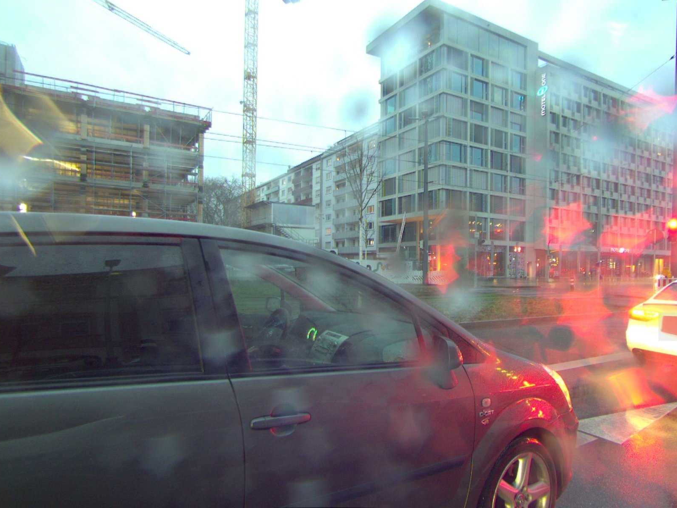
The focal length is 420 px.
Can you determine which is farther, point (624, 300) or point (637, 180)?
point (637, 180)

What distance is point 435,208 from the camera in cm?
5599

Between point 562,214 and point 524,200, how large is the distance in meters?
8.35

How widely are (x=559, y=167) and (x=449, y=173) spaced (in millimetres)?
21875

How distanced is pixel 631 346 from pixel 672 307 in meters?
0.68

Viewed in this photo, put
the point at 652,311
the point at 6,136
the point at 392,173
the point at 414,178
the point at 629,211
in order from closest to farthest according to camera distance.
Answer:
1. the point at 652,311
2. the point at 6,136
3. the point at 414,178
4. the point at 392,173
5. the point at 629,211

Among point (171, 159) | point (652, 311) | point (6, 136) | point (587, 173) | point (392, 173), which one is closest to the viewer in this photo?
point (652, 311)

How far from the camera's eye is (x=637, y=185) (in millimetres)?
79300

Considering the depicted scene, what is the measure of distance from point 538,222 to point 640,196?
30.7 m

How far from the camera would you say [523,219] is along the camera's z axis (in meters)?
64.5

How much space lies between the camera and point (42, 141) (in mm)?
38544

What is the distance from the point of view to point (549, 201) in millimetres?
64506

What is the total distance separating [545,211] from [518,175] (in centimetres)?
659

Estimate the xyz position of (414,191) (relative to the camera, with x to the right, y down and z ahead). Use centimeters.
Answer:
(1069, -857, 5961)

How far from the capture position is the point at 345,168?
11.8m

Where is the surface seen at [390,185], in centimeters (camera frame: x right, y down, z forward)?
(799, -1018, 6499)

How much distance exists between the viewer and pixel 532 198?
6505 centimetres

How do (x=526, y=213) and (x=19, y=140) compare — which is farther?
(x=526, y=213)

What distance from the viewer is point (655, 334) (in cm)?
547

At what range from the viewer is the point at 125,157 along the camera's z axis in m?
44.5

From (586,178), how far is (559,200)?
9.30 metres

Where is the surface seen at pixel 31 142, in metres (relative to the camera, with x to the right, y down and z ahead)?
(-28.63, -9.94, 38.18)

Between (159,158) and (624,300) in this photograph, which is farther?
(159,158)
